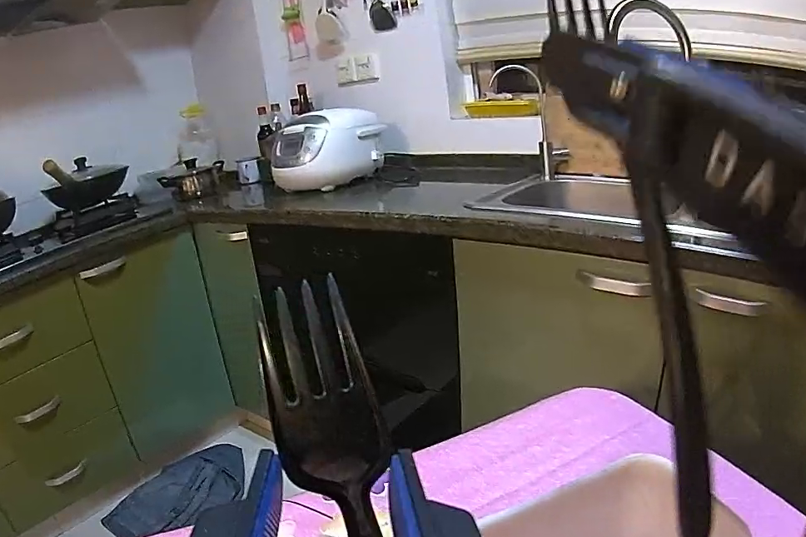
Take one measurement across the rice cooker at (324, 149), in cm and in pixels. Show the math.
Actual size ≈ 30.3 cm
Edge pixels: (269, 151), (381, 148)
Size in pixels = √((381 − 269)² + (151 − 148)²) = 112 px
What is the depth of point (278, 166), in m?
1.301
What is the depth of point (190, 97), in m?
1.927
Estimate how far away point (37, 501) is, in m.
1.267
